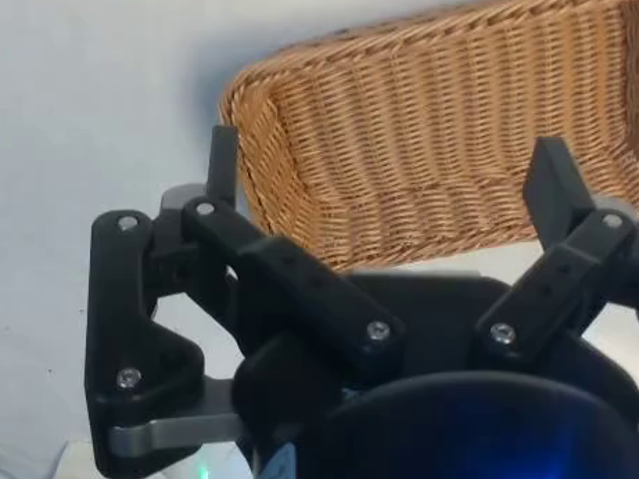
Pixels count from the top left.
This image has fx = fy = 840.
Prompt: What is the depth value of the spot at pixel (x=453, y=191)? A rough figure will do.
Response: 25in

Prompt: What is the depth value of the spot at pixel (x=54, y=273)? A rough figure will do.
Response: 27in

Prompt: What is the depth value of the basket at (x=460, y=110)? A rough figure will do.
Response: 24in

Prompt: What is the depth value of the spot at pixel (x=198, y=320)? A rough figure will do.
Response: 29in

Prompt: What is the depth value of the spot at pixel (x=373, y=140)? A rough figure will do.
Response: 24in

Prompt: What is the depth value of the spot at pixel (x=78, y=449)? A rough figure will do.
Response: 33in

